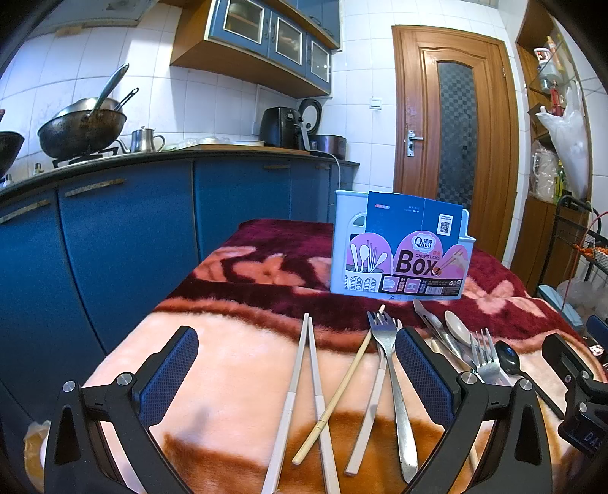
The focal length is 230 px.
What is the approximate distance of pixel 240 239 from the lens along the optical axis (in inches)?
17.15

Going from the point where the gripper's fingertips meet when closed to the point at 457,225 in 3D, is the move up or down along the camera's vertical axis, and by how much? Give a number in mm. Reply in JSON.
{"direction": "up", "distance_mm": 76}

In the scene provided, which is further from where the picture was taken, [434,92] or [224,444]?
[434,92]

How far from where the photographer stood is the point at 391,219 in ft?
0.777

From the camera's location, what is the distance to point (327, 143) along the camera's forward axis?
1.342 meters

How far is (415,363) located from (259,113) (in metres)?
1.604

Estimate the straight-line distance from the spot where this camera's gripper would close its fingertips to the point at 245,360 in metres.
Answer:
0.072

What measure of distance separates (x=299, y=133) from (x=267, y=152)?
494mm

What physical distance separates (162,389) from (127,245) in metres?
0.542

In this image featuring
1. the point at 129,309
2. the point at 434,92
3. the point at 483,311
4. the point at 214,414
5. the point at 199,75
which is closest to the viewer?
the point at 214,414

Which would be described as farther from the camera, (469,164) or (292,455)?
(469,164)

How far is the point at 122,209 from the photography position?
42.7 cm

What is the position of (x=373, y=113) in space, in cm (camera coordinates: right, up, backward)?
(51.2, 100.6, -132.3)

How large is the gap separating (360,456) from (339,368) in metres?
0.077

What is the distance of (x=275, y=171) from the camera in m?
0.858

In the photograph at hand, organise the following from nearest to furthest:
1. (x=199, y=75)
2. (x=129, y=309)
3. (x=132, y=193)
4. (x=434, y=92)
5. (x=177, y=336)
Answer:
(x=177, y=336) < (x=132, y=193) < (x=129, y=309) < (x=199, y=75) < (x=434, y=92)

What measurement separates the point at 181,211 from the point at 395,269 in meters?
0.558

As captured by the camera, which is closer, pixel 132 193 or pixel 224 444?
pixel 224 444

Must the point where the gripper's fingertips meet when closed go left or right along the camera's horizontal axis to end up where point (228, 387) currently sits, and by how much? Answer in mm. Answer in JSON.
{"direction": "left", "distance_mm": 50}

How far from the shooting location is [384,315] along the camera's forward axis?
0.735 ft

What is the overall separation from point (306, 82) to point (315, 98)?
341 millimetres

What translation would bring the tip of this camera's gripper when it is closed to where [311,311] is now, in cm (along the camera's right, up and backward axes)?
(1.2, -1.7, -10.0)

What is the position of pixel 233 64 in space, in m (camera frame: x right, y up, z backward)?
(-0.337, 1.007, -0.858)

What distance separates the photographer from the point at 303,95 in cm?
145.8

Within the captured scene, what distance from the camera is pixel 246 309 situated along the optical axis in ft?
0.754

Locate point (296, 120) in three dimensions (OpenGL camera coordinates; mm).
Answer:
(-13, 773, -1137)

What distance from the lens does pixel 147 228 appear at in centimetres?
49.8
